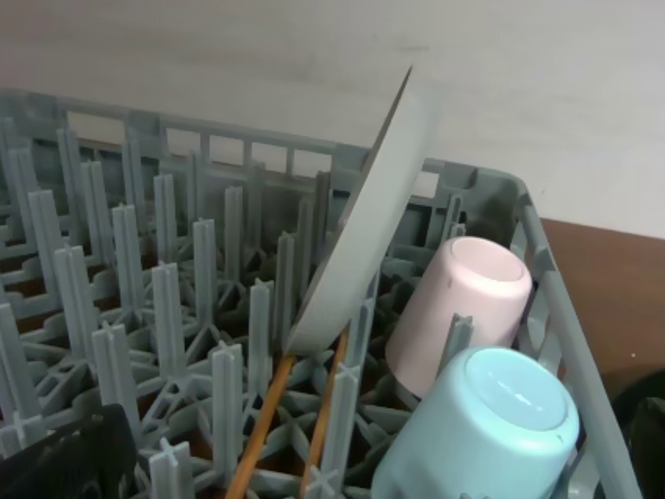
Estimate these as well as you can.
1. ok so the point at <85, 64> and the point at <468, 50>, which one is further away from the camera in this shot
the point at <85, 64>
2. What's the depth to the point at <526, 387>? Roughly is fine.
202 mm
3. Give me the direct distance from the point at <28, 402> to the point at <468, 50>. Roughly is fine.
488 mm
4. Please tell me whether the point at <654, 0> or the point at <528, 222> is farther from the camera.
the point at <654, 0>
5. depth of the point at <28, 402>
Roughly is fine.
271 mm
6. Give me the depth of the point at <22, 174>. Roughly is fine.
401 mm
